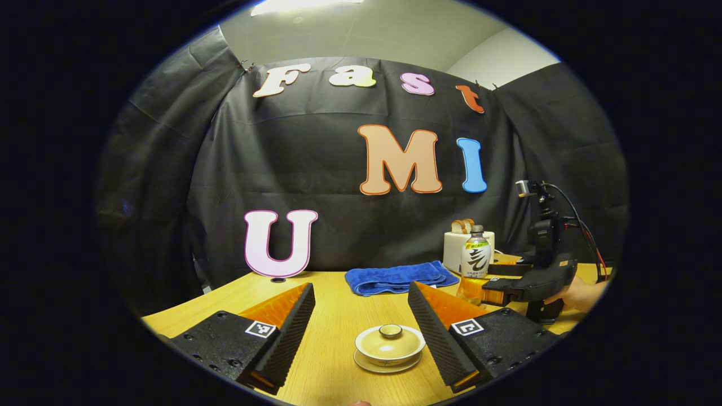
**Could you check which is nearer to the camera, the bottle at (476, 258) or the spot at pixel (274, 78)?**
The bottle at (476, 258)

**closer to camera: the wooden table at (338, 316) or the spot at pixel (381, 263)?**
The wooden table at (338, 316)

**Guess how far the spot at pixel (270, 320) is from the lens.**
7.9 centimetres

**Estimate how far the spot at pixel (381, 263) lies from the spot at pixel (416, 170) in the physical scene.**
48.0 centimetres

